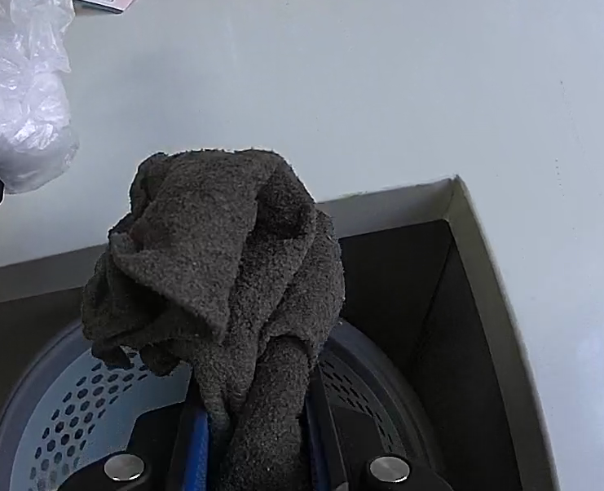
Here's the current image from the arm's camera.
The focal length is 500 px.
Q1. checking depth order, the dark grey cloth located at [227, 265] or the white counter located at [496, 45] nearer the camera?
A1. dark grey cloth

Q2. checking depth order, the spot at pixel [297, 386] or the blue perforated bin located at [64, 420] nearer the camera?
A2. spot at pixel [297, 386]

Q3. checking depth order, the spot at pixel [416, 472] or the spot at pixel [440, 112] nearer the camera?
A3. spot at pixel [416, 472]

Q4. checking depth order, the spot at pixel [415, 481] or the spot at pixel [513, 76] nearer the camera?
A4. spot at pixel [415, 481]

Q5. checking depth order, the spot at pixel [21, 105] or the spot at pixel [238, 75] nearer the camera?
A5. spot at pixel [21, 105]

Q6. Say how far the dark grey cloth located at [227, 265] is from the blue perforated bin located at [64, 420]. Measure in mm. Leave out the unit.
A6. 277

